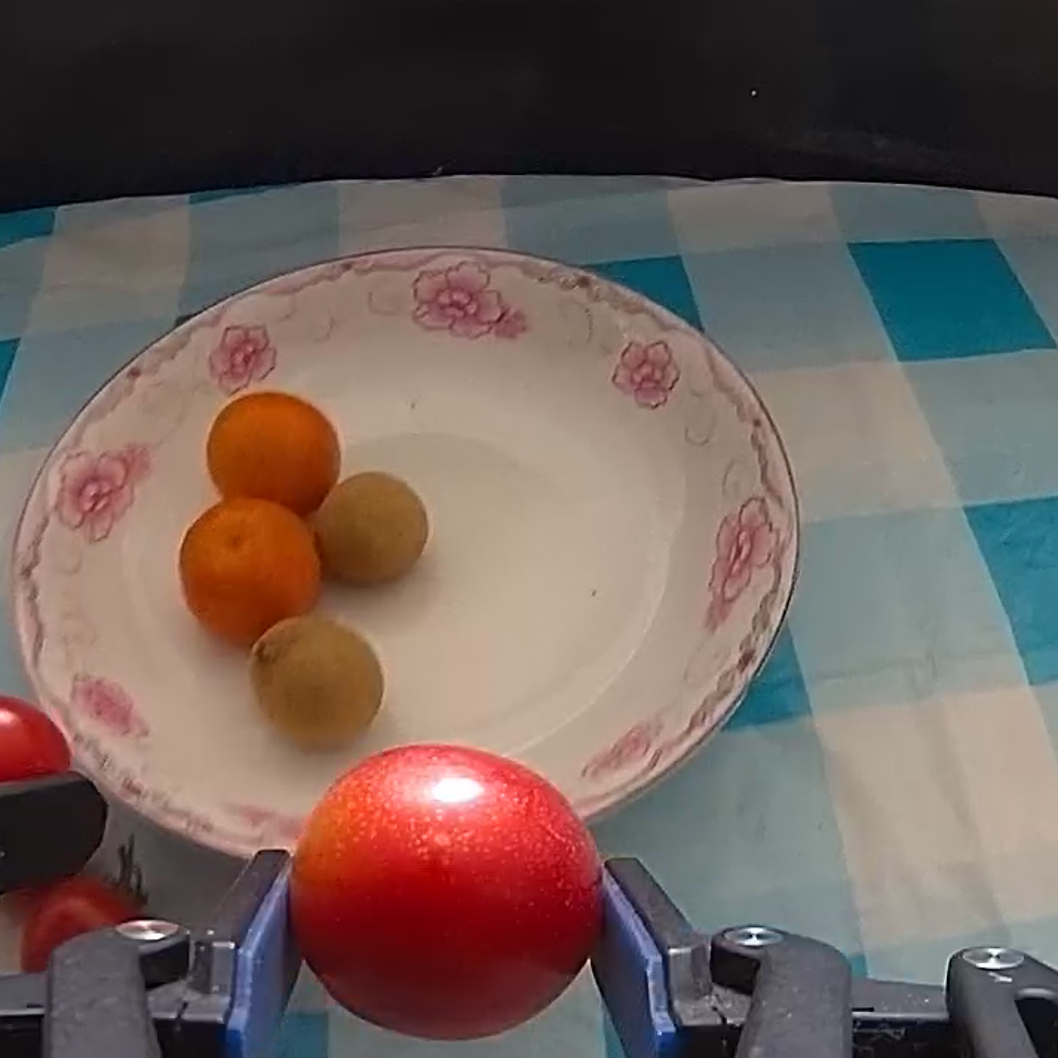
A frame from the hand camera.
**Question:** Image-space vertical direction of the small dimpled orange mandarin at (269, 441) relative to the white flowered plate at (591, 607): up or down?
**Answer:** up

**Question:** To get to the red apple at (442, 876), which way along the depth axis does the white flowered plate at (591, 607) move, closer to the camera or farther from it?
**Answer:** closer

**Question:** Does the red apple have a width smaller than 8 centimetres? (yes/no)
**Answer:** Yes.

